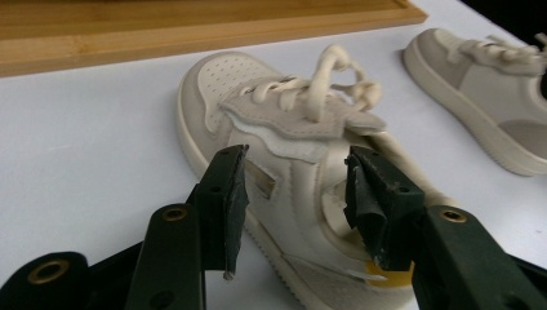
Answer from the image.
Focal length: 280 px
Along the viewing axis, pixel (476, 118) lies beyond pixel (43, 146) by 9.6 cm.
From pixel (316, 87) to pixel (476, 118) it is 21.1 cm.
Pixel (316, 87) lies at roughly 9.8 cm from the camera.
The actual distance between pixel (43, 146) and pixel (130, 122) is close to 4.3 cm.
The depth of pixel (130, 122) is 16.3 cm.
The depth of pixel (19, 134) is 14.1 cm.
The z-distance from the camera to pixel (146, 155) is 15.3 cm.
